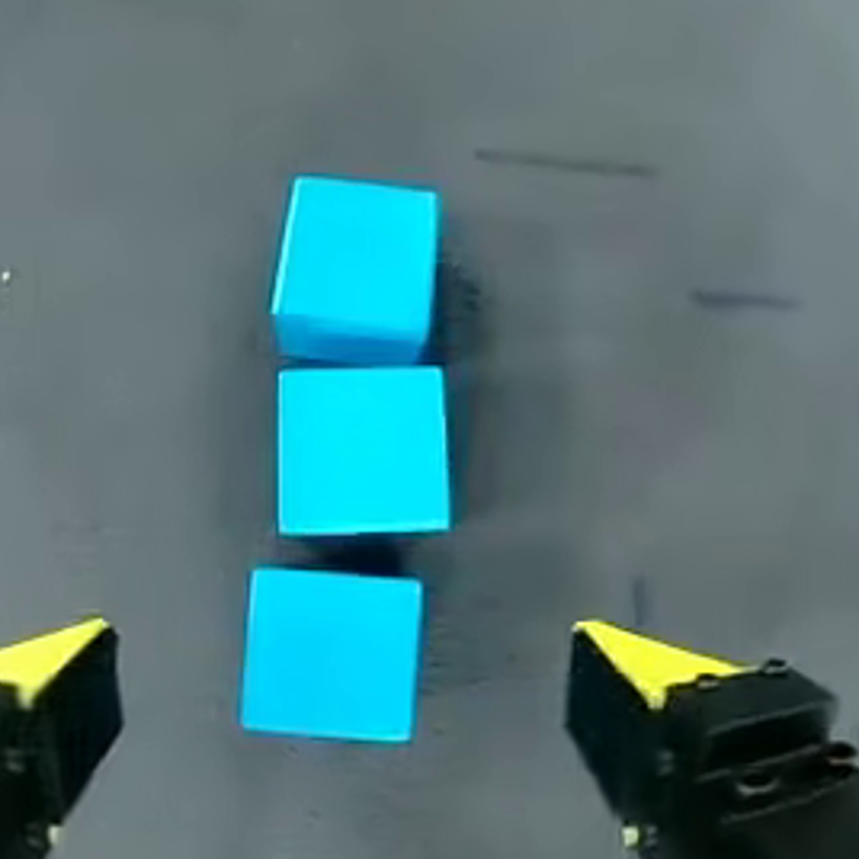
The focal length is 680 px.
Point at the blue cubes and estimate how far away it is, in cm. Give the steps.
Pixel: (354, 453)
Edge pixels: (278, 454), (448, 449)
Span in pixels = √((448 - 278)² + (454 - 449)²) = 170 px
Real span ≈ 3.0 cm
Distance = focal length · real span / span in pixels = 680 · 3.0 / 170 = 12.0 cm
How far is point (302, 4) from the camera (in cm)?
17.8
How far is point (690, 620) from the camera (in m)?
0.14
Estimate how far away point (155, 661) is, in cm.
13.6
